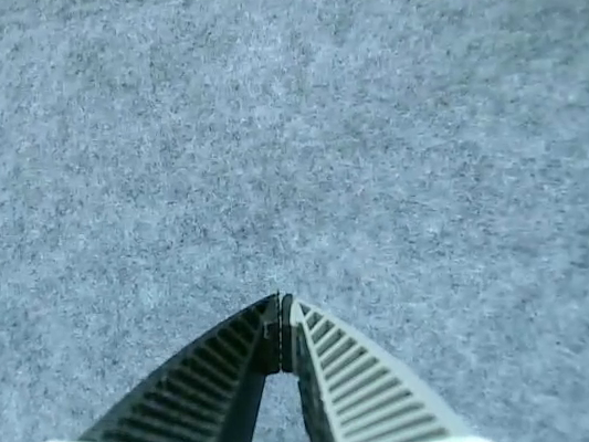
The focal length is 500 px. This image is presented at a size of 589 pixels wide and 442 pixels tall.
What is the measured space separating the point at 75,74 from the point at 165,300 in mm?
99

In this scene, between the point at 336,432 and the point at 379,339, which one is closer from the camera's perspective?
the point at 336,432

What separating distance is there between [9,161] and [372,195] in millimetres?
154

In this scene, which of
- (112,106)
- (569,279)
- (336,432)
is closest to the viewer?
(336,432)

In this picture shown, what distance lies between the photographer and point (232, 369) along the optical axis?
4.00 inches

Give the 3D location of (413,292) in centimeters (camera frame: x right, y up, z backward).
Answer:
(3.5, -2.1, -14.4)

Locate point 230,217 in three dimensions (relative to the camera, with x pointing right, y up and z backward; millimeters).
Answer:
(-22, 1, -168)

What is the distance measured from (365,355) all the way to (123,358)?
11.0 centimetres

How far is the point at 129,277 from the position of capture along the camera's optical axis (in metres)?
0.182

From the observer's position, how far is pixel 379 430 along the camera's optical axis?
8.3 cm

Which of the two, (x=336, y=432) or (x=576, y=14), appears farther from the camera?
(x=576, y=14)

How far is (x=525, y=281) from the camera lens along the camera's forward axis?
0.135 meters

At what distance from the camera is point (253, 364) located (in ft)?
0.356

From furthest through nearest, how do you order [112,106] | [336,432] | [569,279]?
[112,106]
[569,279]
[336,432]

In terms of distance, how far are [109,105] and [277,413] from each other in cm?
12.9

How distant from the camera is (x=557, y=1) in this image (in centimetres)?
14.0

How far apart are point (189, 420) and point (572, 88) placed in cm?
12.8

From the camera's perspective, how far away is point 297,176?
161 mm

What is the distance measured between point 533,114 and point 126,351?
154mm

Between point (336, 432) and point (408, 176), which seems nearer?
point (336, 432)

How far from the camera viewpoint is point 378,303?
14.7 cm

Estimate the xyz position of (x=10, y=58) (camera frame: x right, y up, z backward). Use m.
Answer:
(-0.121, 0.069, -0.216)

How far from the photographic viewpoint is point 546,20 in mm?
140
